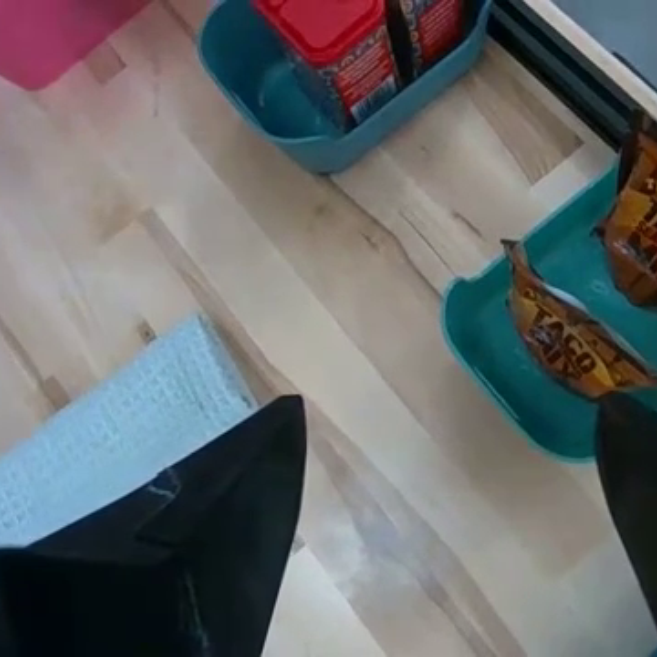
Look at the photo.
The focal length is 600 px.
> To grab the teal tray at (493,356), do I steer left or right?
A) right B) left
A) right
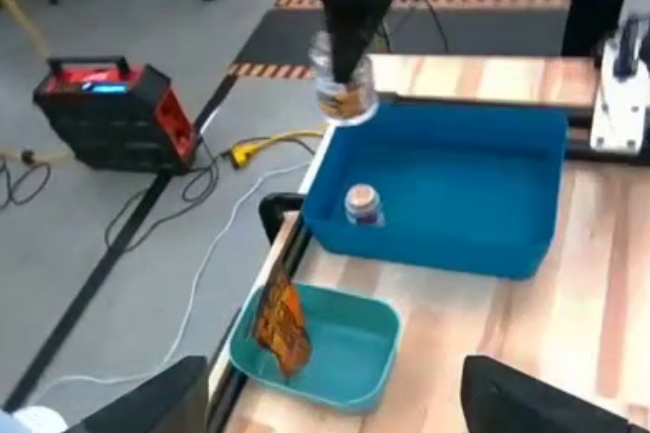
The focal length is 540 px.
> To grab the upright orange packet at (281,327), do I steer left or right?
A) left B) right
A) left
